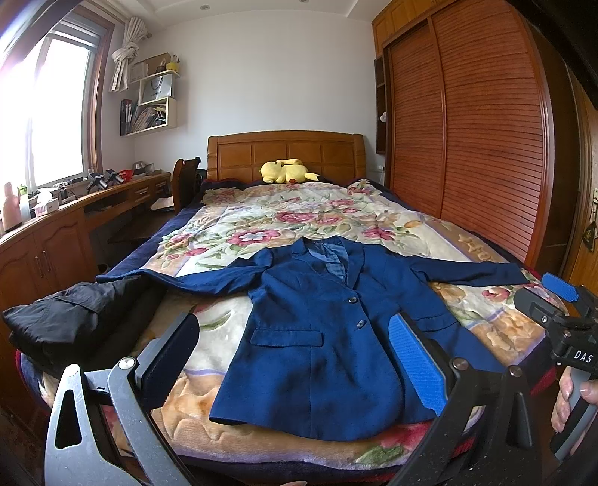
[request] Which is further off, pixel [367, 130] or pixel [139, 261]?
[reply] pixel [367, 130]
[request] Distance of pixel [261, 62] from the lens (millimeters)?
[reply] 1557 mm
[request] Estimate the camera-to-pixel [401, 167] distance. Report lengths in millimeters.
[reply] 1510 mm
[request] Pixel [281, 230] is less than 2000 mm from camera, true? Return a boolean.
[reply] true
